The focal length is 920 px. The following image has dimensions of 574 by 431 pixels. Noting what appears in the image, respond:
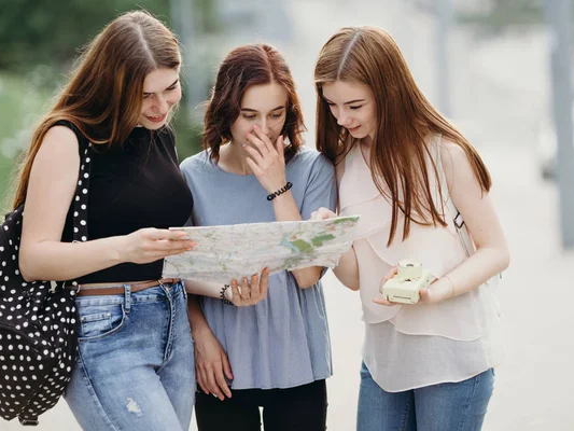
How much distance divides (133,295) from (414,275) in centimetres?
87

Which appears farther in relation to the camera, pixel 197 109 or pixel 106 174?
pixel 197 109

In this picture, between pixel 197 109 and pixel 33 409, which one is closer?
pixel 33 409

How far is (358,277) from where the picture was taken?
3.18m

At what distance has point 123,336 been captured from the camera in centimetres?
283

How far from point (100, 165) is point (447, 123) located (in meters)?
1.14

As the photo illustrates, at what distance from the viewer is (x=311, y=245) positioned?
2.75 meters

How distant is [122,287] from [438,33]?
789 inches

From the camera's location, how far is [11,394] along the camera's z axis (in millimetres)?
2746

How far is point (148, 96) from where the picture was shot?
2905 millimetres

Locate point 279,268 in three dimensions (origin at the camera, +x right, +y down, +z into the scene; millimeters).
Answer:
(-24, 167, 2900)

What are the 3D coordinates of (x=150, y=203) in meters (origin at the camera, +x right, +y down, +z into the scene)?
(-0.43, -0.04, 2.91)

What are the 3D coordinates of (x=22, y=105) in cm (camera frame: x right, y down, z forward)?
(-492, -205, 1720)

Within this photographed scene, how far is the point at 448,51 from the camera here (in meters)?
21.7

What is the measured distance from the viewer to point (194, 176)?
3.26m

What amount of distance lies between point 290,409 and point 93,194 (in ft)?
3.37

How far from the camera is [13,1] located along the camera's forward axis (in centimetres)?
3624

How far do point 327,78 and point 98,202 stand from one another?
84 cm

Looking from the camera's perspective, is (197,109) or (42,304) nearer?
(42,304)

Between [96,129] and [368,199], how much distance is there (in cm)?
92

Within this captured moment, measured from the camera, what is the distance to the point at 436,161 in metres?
3.00
